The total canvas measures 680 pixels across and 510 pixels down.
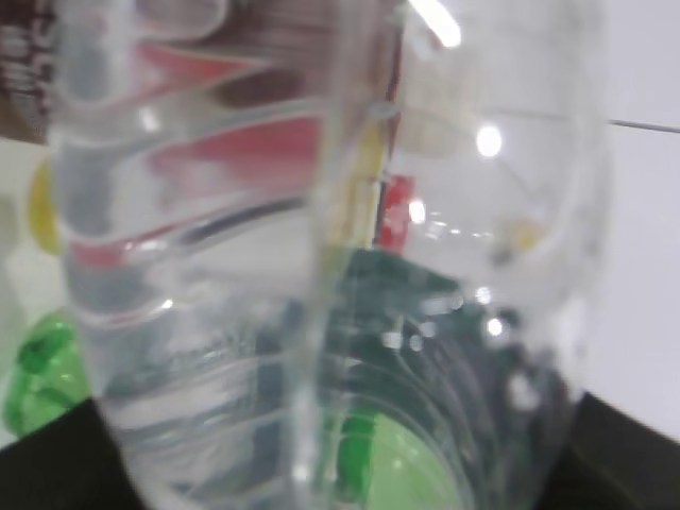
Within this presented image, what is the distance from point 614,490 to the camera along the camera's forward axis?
5.6 cm

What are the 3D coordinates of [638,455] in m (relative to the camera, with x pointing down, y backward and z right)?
(0.027, -0.064, 0.036)

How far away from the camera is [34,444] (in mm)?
69

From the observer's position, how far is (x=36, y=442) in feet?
0.227

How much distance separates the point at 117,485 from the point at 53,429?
1.8cm

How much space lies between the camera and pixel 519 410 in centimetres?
7.8

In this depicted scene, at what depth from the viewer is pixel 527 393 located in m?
0.082

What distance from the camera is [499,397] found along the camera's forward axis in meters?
0.084

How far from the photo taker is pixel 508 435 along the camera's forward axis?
78 mm

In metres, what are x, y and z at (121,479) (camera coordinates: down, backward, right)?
(0.029, -0.063, -0.026)

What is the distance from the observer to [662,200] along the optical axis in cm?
34.5

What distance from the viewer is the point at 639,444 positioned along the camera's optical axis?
6.7cm

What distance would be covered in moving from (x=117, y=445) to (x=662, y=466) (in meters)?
0.067

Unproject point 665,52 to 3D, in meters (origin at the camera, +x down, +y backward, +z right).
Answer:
(-0.118, -0.337, 0.208)
